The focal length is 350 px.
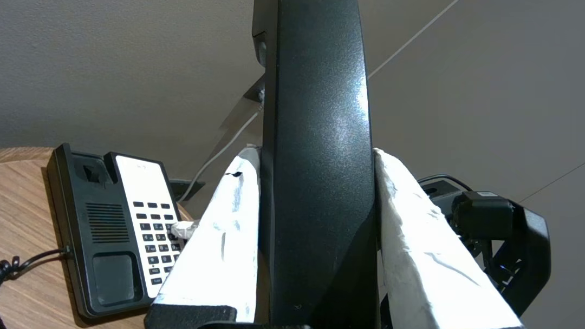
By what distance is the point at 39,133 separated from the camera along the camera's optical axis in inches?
20.21

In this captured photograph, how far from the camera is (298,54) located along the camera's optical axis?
0.113m

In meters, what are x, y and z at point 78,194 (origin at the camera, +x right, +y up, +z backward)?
(-0.251, -0.035, -0.401)

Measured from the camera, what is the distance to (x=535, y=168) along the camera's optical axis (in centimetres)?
74.2

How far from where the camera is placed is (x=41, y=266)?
1.193 ft

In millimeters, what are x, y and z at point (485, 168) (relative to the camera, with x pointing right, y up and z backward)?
(430, -9, -793)

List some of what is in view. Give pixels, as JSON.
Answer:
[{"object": "phone handset", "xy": [318, 156]}]

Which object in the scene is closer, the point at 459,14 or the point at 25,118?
the point at 25,118

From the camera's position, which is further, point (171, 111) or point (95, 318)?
point (171, 111)

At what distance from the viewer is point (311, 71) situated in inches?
4.41

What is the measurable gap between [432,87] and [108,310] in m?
0.840

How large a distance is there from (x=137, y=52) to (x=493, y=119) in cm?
74.4

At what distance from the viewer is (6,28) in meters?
0.381

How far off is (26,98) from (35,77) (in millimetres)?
36

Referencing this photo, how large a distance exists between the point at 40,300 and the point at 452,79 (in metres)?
0.904

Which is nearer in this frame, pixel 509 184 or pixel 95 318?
pixel 95 318

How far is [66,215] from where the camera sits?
0.392 m

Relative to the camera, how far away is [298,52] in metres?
0.113
